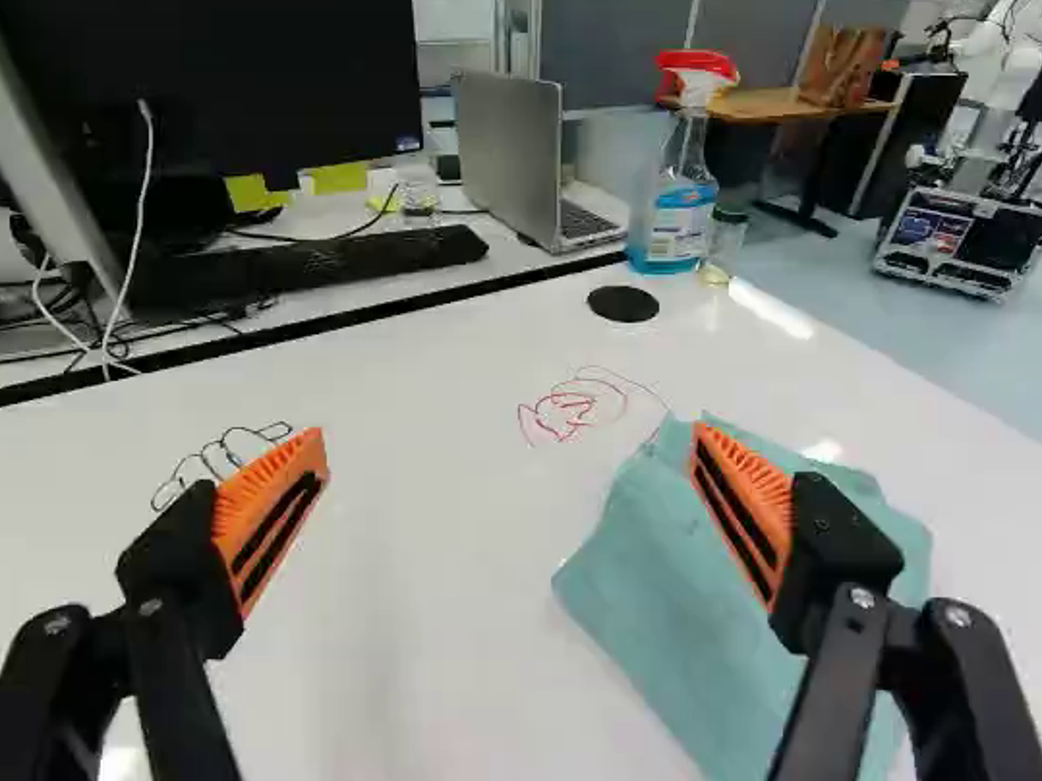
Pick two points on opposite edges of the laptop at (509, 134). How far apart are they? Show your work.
Real span ≈ 31.2 cm
Edge pixels: (475, 72), (572, 248)
Apparent span = sqrt((572 - 475)^2 + (248 - 72)^2) = 201 px
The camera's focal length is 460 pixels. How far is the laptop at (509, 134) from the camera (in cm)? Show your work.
Distance from the camera = focal length * real span / apparent span = 460 * 31.2 / 201 = 71.4 cm
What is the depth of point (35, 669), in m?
0.089
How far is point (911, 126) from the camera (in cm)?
260.1
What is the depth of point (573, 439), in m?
0.407
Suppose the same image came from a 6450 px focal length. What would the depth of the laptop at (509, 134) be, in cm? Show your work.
Distance from the camera = focal length * real span / apparent span = 6450 * 31.2 / 201 = 1001.2 cm
